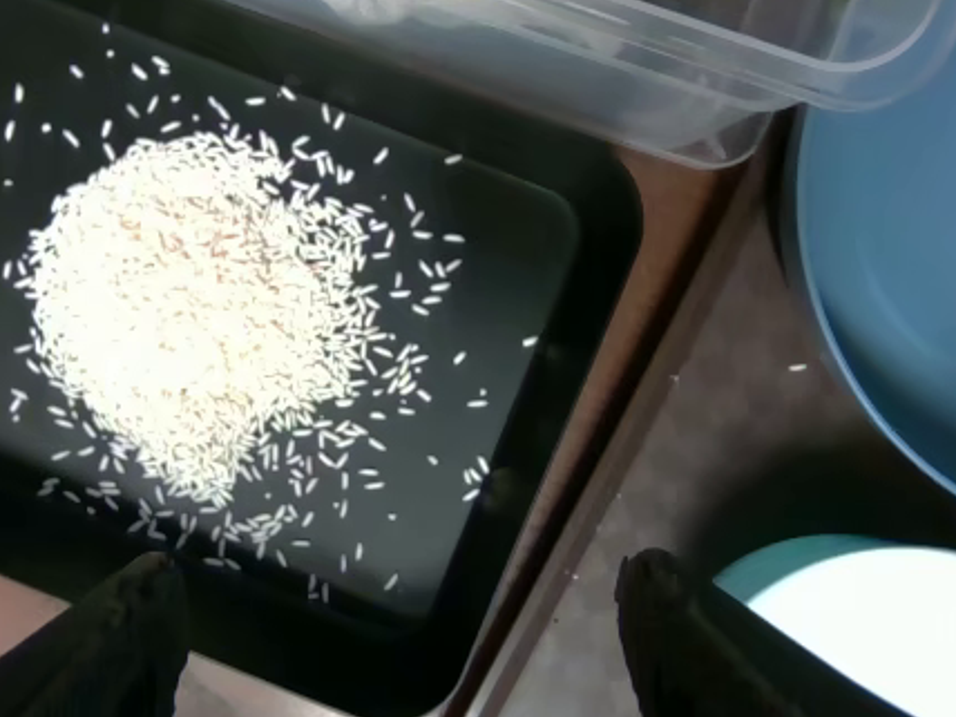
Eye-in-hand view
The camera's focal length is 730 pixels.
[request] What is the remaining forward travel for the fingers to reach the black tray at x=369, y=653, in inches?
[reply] 4.3 inches
